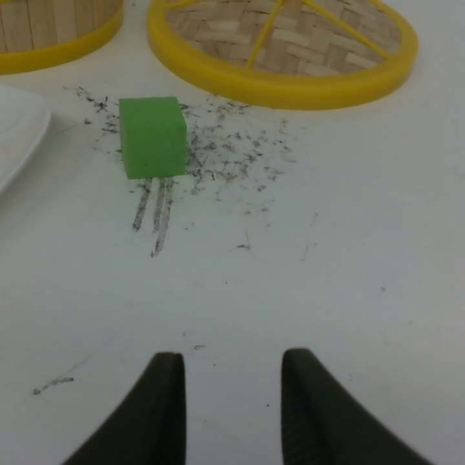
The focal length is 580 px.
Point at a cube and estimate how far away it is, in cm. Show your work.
Pixel: (152, 120)
Opposite edges: (152, 97), (155, 177)
Span in pixels = √((155 - 152)² + (177 - 97)²) = 80 px
Actual span ≈ 4.7 cm
Depth = focal length · actual span / span in pixels = 580 · 4.7 / 80 = 34.1 cm
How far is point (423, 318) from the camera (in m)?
0.28
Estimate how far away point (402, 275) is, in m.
0.30
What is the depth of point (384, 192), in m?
0.35
